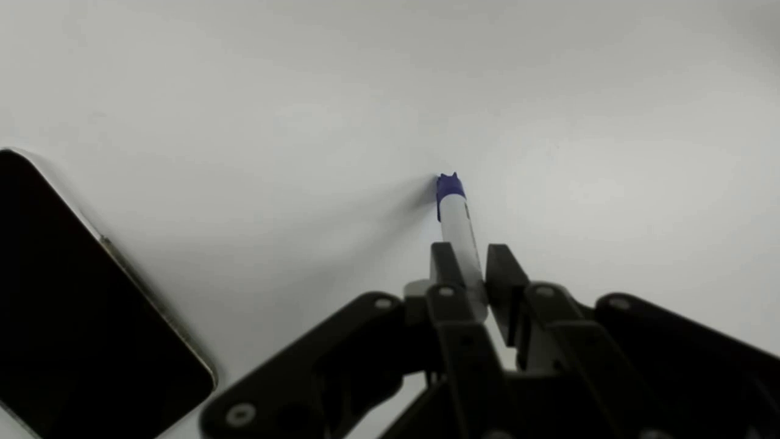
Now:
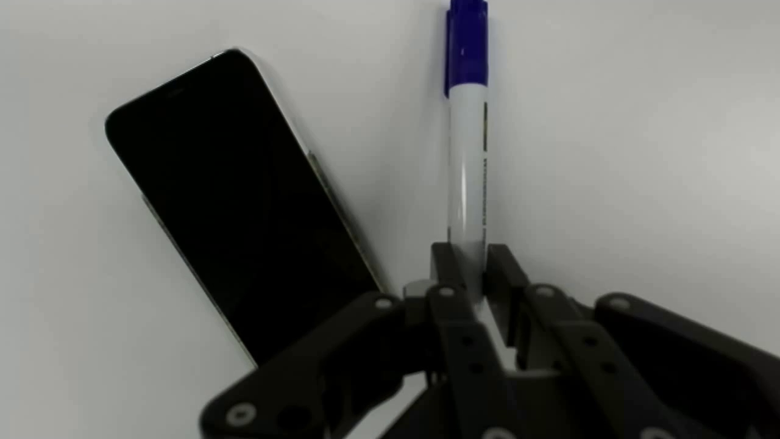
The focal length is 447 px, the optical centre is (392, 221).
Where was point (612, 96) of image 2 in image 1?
[368, 161]
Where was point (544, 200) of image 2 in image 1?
[331, 248]
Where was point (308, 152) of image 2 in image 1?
[100, 237]
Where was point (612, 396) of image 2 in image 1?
on the gripper
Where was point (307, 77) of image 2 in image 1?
[91, 168]
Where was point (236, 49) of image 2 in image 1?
[9, 149]
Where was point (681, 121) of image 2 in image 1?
[421, 174]
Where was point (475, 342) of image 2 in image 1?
on the gripper
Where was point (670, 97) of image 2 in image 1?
[410, 158]
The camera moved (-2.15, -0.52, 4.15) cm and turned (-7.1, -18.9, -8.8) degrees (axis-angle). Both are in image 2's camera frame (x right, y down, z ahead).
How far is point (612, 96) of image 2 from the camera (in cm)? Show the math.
Same point in image 1: (368, 161)
Lens distortion: small
Without the rotation = (368, 161) rotated by (7.1, 18.9, 8.8) degrees = (535, 108)
Shift in x = 535 - 612 = -77 px
Pixels from centre = 535 - 392 = 143 px
Depth = (focal length × move right - pixels from centre × move ahead) / shift = (447 × (-2.15) - 143 × 4.15) / (-77) = (-961.05 - 593.45) / (-77) = -1554.5 / (-77) = 20.2 cm
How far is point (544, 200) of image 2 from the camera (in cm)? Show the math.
Same point in image 1: (331, 248)
Lens distortion: small
Without the rotation = (331, 248) rotated by (7.1, 18.9, 8.8) degrees = (480, 194)
Shift in x = 480 - 544 = -64 px
Pixels from centre = 480 - 392 = 88 px
Depth = (focal length × move right - pixels from centre × move ahead) / shift = (447 × (-2.15) - 88 × 4.15) / (-64) = (-961.05 - 365.2) / (-64) = -1326.25 / (-64) = 20.7 cm
